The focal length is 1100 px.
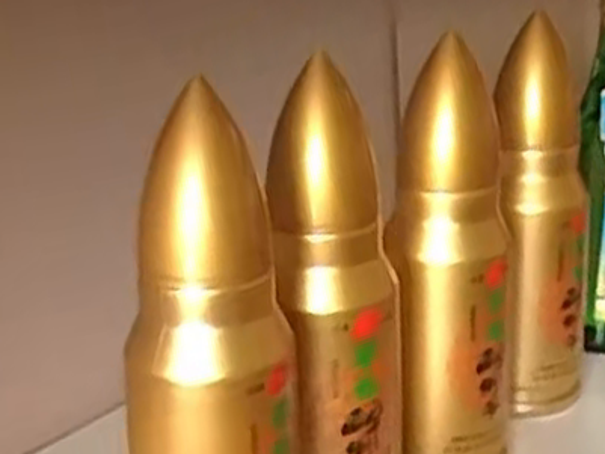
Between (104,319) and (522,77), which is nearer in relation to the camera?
(522,77)

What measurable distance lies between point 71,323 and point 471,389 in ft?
1.801

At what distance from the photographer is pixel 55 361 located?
1056mm

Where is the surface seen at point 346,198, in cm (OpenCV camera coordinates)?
(2.1, -1.4, 53.7)

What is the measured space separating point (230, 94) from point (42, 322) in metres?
0.305

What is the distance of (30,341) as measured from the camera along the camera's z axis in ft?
3.336

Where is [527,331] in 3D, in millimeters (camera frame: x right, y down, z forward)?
(138, 64, 671)

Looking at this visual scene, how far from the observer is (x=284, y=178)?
528 mm

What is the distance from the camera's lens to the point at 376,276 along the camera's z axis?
521 mm

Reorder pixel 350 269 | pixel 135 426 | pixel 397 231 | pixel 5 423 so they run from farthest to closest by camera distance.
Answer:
pixel 5 423 → pixel 397 231 → pixel 350 269 → pixel 135 426

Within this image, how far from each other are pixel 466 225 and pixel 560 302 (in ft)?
0.434

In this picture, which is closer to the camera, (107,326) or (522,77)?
(522,77)

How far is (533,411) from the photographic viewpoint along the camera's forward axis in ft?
2.266

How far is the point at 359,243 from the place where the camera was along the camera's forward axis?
1.676ft

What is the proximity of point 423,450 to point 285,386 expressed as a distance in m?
0.164

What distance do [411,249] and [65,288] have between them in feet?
1.730

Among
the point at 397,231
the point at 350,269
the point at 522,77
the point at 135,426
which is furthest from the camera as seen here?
the point at 522,77

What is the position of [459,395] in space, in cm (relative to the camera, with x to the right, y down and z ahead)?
(8.4, 9.1, 58.8)

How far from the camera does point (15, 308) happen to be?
0.986 meters

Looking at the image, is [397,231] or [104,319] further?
[104,319]

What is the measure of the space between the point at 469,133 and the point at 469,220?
50 millimetres

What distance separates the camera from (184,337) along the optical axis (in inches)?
17.29

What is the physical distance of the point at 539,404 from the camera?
2.261 ft
